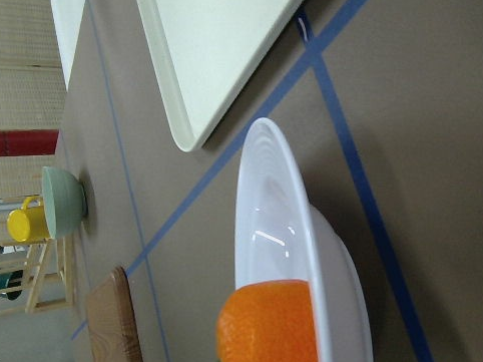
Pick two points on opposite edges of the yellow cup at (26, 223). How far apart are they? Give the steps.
Physical size ≈ 7.8 cm
Edges: (23, 203), (30, 241)
Size in pixels = √((30 - 23)² + (241 - 203)²) = 39 px
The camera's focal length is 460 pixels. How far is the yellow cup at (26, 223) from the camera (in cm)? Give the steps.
Depth = focal length × physical size / size in pixels = 460 × 7.8 / 39 = 92.0 cm
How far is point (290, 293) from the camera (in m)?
0.182
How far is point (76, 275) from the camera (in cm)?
102.4
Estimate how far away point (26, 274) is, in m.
1.089
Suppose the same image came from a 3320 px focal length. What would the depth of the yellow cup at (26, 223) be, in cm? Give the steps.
Depth = focal length × physical size / size in pixels = 3320 × 7.8 / 39 = 664.0 cm
